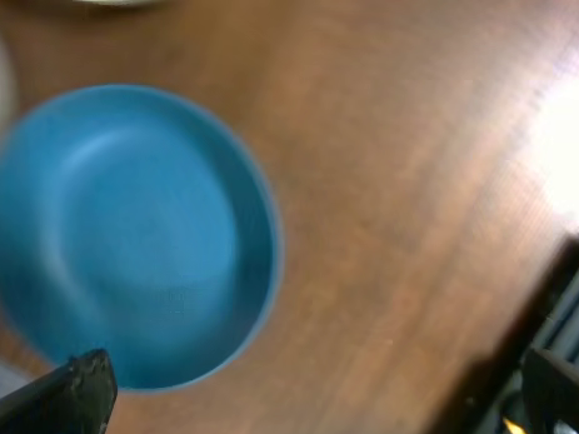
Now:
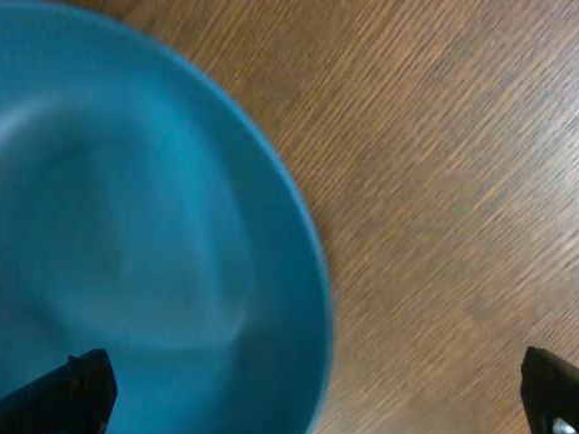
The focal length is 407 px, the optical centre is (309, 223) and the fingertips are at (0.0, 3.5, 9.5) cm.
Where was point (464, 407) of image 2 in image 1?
[371, 285]
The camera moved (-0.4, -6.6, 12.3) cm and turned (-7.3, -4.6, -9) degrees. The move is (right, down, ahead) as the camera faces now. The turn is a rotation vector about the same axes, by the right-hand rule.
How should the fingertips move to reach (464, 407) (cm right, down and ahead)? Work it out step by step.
In image 1: (371, 285)
Lens distortion: small
With the camera's turn undone = (371, 285) rotated by (7.3, 4.6, 9) degrees = (397, 245)
Shift in y = 245 - 407 = -162 px
Pixels from centre = 245 - 223 = 22 px
Depth = (focal length * move down - pixels from centre * move ahead) / shift = (407 * (-6.6) - 22 * 12.3) / (-162) = (-2686.2 - 270.6) / (-162) = -2956.8 / (-162) = 18.3 cm
Right of the camera = (x - centre x) * depth / focal length = (464 - 309) * 18.3 / 407 = 7.0 cm
Down from the camera = (y - centre y) * depth / focal length = (407 - 223) * 18.3 / 407 = 8.3 cm
Offset = (right, down, depth) - fingertips = (7.0, 8.3, 18.3) - (0.0, 3.5, 9.5) = (7.0, 4.8, 8.8) cm
Would closing now pinch that exact spot? no
